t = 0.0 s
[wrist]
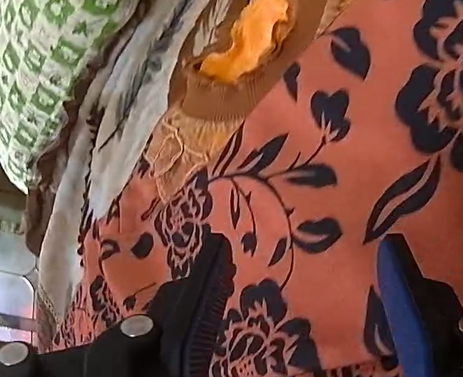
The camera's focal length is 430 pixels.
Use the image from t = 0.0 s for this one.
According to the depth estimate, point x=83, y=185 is 54.5cm from the camera.
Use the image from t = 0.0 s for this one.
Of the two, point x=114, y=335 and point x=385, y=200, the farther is point x=385, y=200.
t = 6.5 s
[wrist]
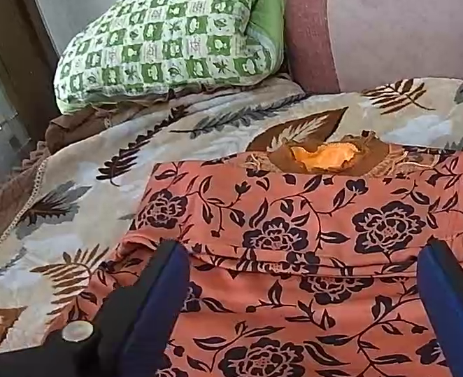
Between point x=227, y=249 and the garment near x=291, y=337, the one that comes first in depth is the garment near x=291, y=337.
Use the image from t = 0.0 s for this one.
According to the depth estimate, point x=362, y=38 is 16.4cm from the camera.
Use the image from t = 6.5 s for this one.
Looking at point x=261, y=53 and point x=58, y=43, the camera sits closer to point x=261, y=53.
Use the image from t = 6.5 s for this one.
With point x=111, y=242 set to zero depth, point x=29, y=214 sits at 12.5cm.
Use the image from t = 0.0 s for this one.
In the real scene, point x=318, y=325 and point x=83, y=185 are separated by 45.3cm, point to point.
